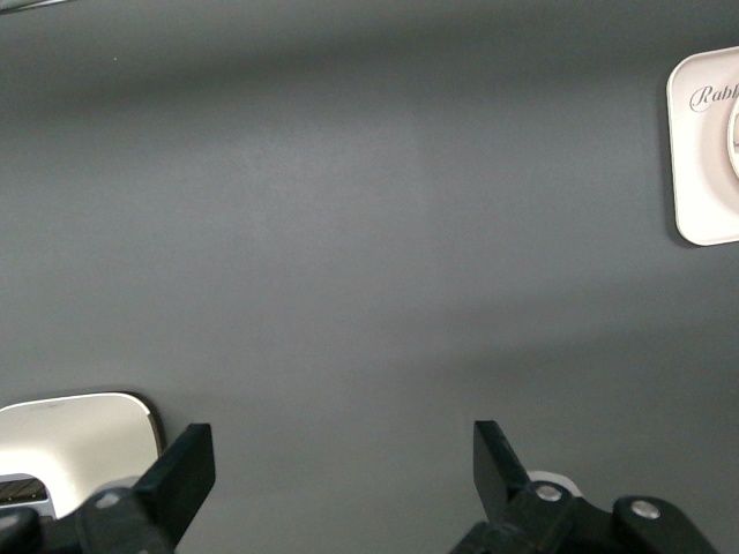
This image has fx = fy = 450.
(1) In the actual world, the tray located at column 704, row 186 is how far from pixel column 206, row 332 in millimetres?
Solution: 649
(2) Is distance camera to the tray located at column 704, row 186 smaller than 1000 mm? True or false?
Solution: True
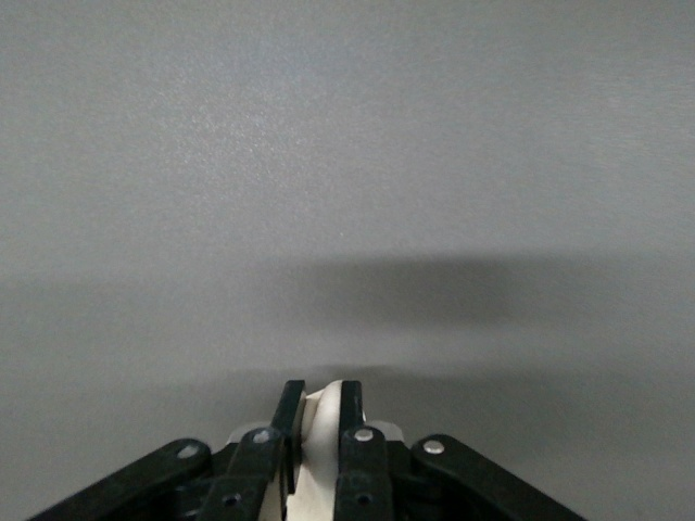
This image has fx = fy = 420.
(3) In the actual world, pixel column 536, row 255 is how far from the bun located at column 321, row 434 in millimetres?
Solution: 117
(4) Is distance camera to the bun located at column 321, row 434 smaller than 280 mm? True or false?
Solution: True
